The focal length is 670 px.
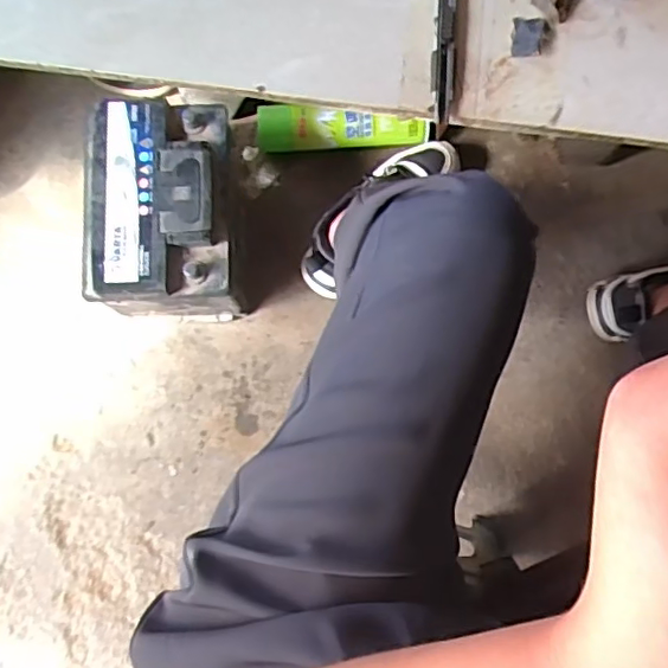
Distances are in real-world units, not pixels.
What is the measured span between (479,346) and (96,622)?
72.2 cm

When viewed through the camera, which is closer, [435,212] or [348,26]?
[435,212]

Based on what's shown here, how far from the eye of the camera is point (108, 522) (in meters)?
0.93

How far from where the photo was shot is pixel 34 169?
983mm

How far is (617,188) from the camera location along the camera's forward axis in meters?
0.98

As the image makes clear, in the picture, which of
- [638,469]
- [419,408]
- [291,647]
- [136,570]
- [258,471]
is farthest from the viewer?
[136,570]

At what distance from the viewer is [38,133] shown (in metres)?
0.99

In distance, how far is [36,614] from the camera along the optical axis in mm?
908

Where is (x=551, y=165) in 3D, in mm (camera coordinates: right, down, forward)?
(319, -248, 988)

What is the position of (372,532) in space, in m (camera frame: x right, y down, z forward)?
(0.024, 0.126, 0.428)

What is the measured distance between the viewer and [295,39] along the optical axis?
20.93 inches

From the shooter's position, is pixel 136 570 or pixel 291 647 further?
pixel 136 570

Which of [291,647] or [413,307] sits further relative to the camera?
[413,307]

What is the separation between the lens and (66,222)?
1.02 m

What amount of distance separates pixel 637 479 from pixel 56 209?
1010 mm

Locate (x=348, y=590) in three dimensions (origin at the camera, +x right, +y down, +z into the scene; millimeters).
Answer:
(9, 164, 430)

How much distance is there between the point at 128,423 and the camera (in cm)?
93.3

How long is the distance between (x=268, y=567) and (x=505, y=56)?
1.366 feet

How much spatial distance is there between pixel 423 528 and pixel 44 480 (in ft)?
2.20

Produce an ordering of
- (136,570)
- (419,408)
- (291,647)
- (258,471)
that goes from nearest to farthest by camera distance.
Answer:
(291,647)
(419,408)
(258,471)
(136,570)

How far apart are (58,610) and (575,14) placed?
92.3 centimetres

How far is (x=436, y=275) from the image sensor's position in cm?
45.7

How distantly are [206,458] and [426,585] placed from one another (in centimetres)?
52.9
